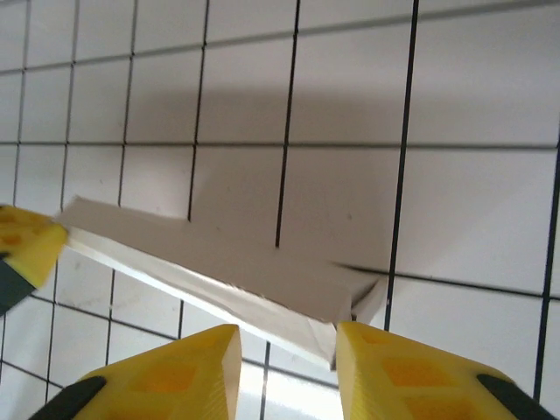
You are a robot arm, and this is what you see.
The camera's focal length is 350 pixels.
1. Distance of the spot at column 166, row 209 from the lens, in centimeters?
about 36.2 centimeters
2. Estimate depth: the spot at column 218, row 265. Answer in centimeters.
about 17.8 centimeters
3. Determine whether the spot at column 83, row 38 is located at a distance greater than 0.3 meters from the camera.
yes
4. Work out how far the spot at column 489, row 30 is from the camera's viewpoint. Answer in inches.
about 9.7 inches
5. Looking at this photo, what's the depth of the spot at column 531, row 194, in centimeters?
about 23.4 centimeters
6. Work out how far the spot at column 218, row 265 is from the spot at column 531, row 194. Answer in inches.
about 8.5 inches
